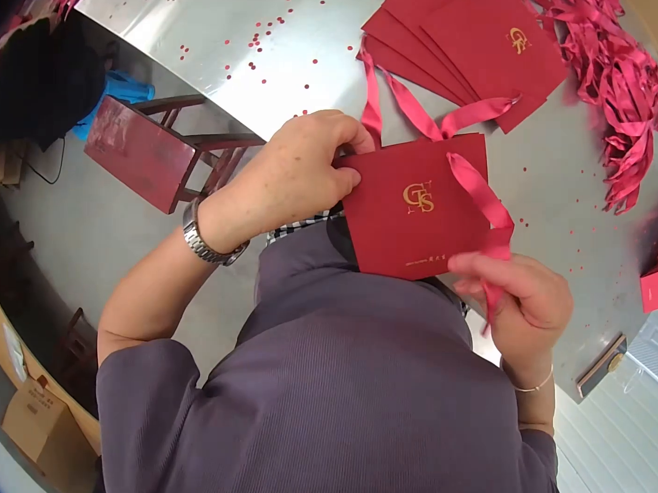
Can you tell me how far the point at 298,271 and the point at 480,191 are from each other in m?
0.214

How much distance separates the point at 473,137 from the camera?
0.709 feet

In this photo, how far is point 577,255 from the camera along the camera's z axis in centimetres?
28.9

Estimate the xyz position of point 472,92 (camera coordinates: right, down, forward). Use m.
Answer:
(0.131, -0.151, 0.220)

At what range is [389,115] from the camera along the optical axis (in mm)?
248

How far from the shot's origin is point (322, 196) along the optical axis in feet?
0.638

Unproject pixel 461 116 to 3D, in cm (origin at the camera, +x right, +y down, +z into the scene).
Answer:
(11.6, -12.1, 22.1)

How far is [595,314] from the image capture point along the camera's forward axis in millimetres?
322

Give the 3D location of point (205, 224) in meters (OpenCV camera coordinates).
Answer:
(-0.086, -0.016, 0.184)

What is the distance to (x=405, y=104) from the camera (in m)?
0.233

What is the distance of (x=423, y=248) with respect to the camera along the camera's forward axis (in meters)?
0.274

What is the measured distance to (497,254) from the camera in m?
0.156

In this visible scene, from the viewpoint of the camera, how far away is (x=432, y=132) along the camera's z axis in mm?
235

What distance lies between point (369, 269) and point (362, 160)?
10.9 cm
